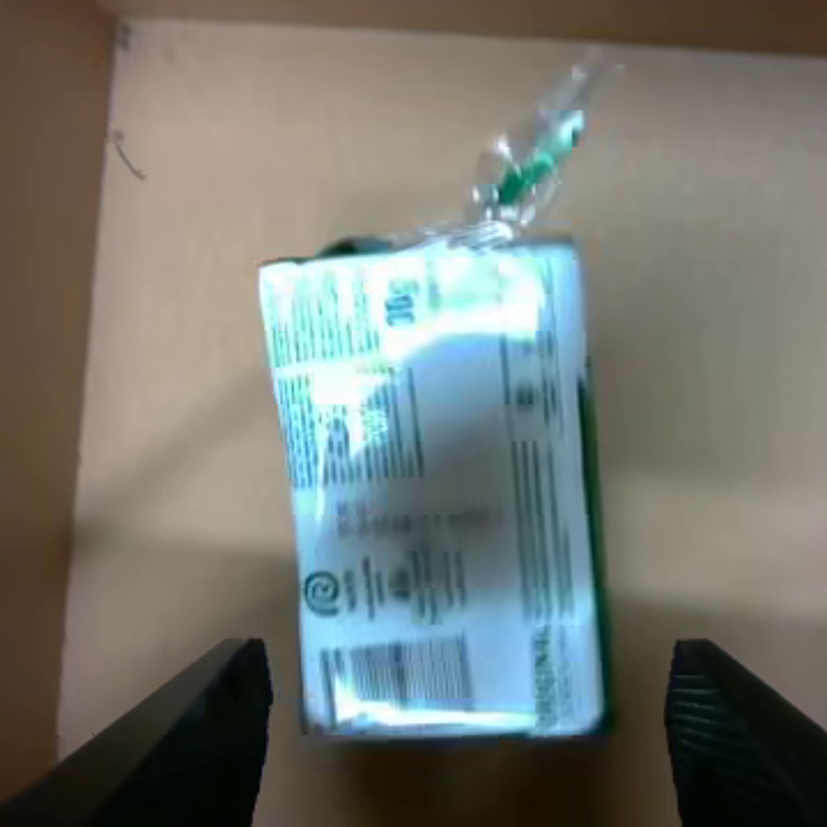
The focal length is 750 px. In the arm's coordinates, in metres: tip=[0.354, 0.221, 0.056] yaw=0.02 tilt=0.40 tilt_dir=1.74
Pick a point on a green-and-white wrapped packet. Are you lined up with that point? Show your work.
Green-and-white wrapped packet: at (442, 497)
Going straight down, the gripper lands at: (466, 611)
Offset right in the picture ≈ -0.005 m
Offset up in the picture ≈ 0.019 m
Picture right, in the arm's axes = (cos(yaw), sin(yaw)) = (cos(0.02), sin(0.02)) = (1.000, 0.020)
Picture up, in the arm's axes = (-sin(yaw), cos(yaw)) = (-0.020, 1.000)
Move = offset right × picture right + offset up × picture up = -0.005 × (1.000, 0.020) + 0.019 × (-0.020, 1.000) = (-0.005, 0.019) m
Goal = tip + move = (0.354, 0.221) + (-0.005, 0.019) = (0.349, 0.240) m
Distance to move = √((-0.005)² + 0.019²) = 0.01965 m
Lined up (within 0.02 m)? 0.01965 < 0.02, so yes
